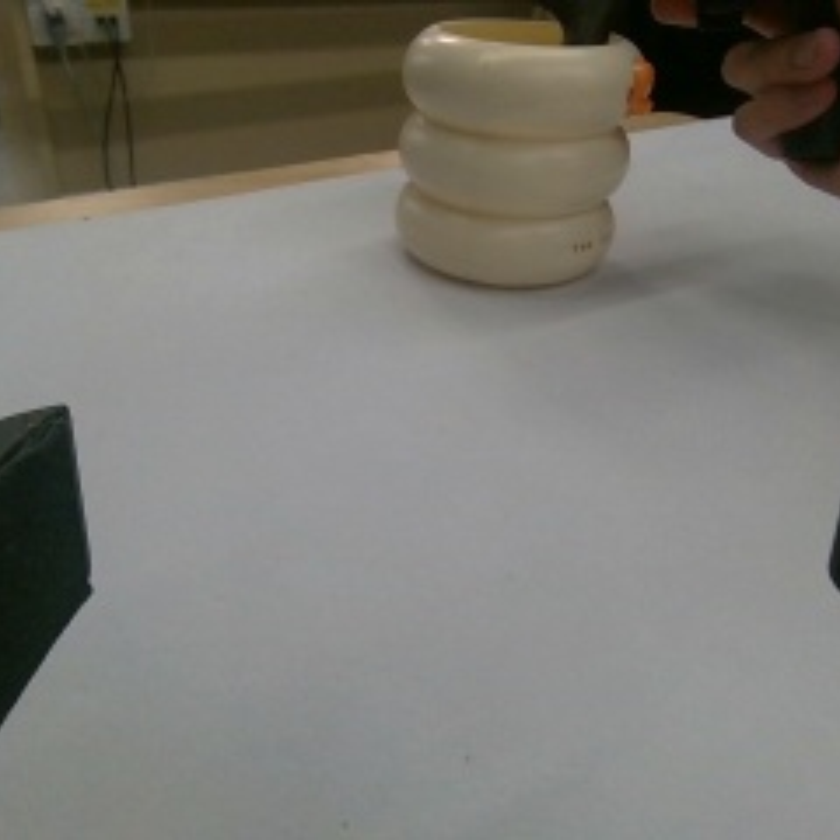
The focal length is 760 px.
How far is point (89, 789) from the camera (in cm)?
14.7
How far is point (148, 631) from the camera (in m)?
0.179
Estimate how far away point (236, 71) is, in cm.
153.3
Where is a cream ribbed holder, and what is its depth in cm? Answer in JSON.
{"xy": [516, 145], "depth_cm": 30.5}
